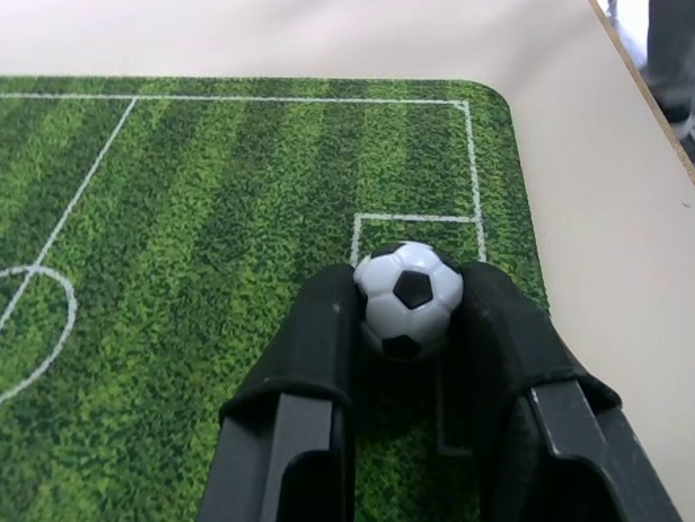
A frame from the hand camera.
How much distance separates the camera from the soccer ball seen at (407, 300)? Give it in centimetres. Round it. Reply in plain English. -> The soccer ball seen at (407, 300) sits 9 cm from the camera.
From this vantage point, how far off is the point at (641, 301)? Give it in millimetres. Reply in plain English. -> Looking through the camera, the point at (641, 301) is about 109 mm away.
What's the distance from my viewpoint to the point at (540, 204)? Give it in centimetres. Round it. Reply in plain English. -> The point at (540, 204) has a depth from the camera of 13 cm.
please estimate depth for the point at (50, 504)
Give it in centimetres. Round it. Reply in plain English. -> From the lens, the point at (50, 504) is about 9 cm away.
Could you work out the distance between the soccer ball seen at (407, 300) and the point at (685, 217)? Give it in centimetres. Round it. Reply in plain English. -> The segment joining the soccer ball seen at (407, 300) and the point at (685, 217) has a length of 8 cm.
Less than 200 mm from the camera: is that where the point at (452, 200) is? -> Yes
